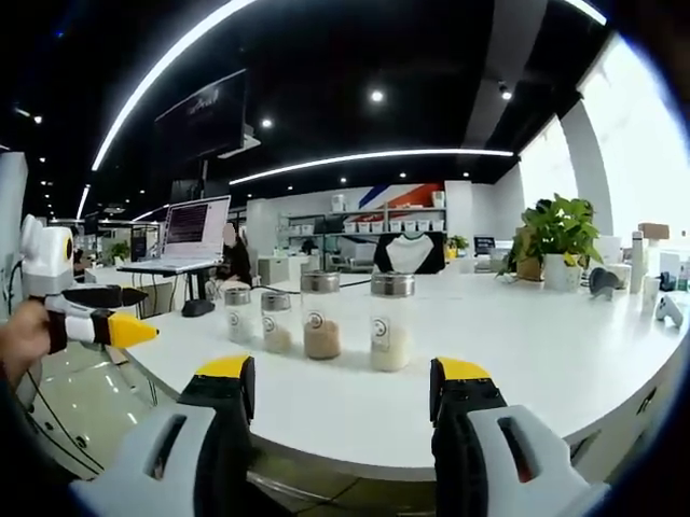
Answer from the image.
Q: Stretching a string straight from the camera to each, which of the laptop or the jar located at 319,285 needs less string?
a. the jar
b. the laptop
A: a. the jar
Q: Suppose the frame were flipped horizontally; would the jar then be rightward of the laptop?
a. yes
b. no
A: b. no
Q: If the laptop shifted slightly left in the frame, would the horizontal distance between the laptop and the jar shrink?
a. yes
b. no
A: b. no
Q: If a horizontal line sweeps down the photo from its top edge, which would it touch first, the seasoning bottle located at 276,312 or the laptop?
a. the seasoning bottle
b. the laptop
A: b. the laptop
